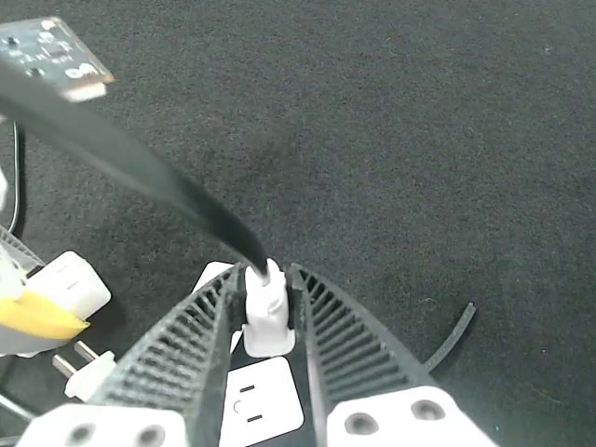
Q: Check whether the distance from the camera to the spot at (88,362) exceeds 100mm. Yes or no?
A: yes
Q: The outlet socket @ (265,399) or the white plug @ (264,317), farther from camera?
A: The outlet socket sits farther back.
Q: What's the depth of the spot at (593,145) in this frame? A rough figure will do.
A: The depth is 237mm.
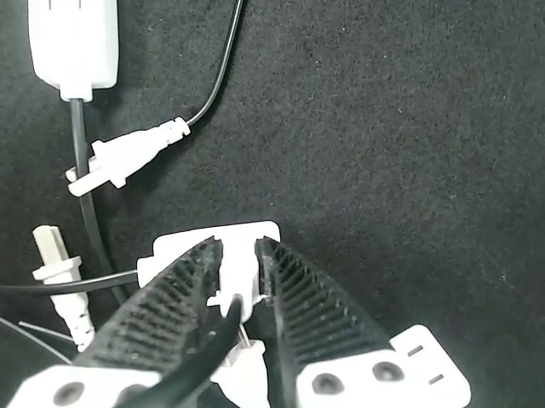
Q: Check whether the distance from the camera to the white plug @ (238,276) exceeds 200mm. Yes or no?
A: no
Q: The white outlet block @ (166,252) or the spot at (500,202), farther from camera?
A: The spot at (500,202) sits farther back.
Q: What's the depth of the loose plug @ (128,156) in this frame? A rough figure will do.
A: The depth is 156mm.
